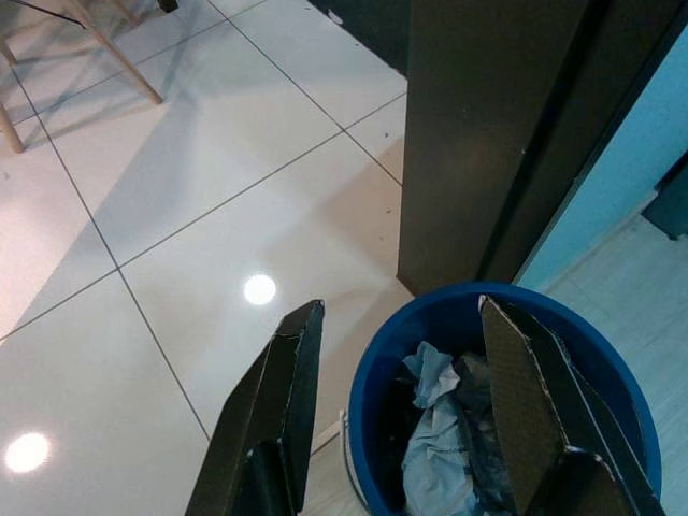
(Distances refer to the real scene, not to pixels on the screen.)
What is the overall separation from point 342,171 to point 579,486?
35.99 inches

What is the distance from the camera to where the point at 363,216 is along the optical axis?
90.2 centimetres

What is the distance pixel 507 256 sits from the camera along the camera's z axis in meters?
0.498

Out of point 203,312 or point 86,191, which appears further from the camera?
point 86,191

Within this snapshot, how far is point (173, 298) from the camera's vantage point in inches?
33.40

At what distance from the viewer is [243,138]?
3.323ft

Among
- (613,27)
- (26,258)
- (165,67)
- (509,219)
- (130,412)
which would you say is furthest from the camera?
(165,67)

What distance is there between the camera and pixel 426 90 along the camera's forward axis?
43.3 cm

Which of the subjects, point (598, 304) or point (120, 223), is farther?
point (120, 223)

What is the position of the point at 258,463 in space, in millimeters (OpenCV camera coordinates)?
(-14, 32, 68)

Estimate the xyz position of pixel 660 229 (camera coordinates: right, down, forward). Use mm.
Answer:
(597, -53, 850)

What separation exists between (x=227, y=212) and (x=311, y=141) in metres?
0.248

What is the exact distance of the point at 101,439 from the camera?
0.740 metres

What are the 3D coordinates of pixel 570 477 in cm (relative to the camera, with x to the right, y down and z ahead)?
(3.4, 3.4, 6.8)

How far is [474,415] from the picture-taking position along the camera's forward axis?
0.539m

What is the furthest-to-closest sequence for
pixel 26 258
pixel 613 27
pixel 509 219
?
pixel 26 258
pixel 509 219
pixel 613 27

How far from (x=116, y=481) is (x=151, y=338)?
0.236 metres

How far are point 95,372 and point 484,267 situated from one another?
69.8 centimetres

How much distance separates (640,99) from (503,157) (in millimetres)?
114

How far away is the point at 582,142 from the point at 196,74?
1.044 meters

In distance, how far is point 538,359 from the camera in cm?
8.0

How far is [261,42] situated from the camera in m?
1.160
